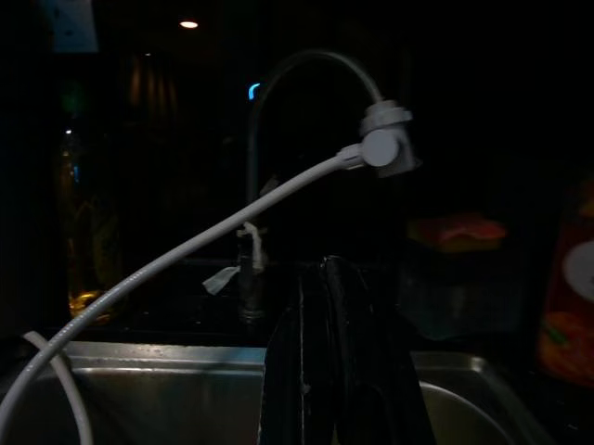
1. Camera-to-point 479,235 range, in inches?
15.1 inches
2. From this vantage point, how far off is point 467,246, in inches?
15.3 inches
3. How far is point 139,362 located from point 479,235, in inches?
15.2 inches
